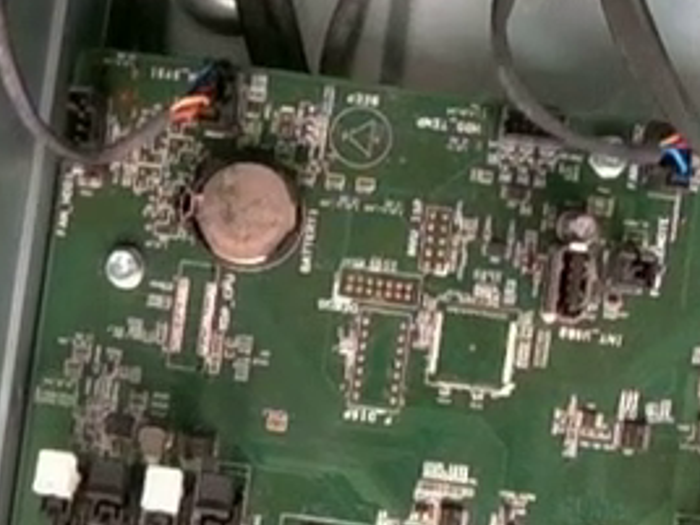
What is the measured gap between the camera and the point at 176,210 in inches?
8.26

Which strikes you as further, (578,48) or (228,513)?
(578,48)

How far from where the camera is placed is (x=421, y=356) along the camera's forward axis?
20.9cm

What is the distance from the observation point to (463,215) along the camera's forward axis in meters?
0.21

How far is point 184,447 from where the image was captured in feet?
0.69

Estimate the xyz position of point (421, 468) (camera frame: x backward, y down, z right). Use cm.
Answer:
(-20.8, 4.2, 1.5)

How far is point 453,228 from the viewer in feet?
0.69

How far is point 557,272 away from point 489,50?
5.7 centimetres

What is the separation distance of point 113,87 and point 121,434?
0.07 metres

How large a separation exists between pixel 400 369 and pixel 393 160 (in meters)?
0.04

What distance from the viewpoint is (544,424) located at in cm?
20.7

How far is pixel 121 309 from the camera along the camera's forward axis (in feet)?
0.70

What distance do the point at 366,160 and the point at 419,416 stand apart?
0.05 m

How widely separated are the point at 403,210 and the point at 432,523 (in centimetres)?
6.4

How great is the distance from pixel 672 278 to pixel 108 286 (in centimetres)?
11.5

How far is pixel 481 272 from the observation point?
0.21 meters

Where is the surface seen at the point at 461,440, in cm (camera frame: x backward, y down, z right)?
(-20.8, 3.6, 2.3)

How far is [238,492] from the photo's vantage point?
0.21 meters

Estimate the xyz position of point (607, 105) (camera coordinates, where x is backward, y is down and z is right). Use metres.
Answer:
(-0.222, -0.034, 0.056)
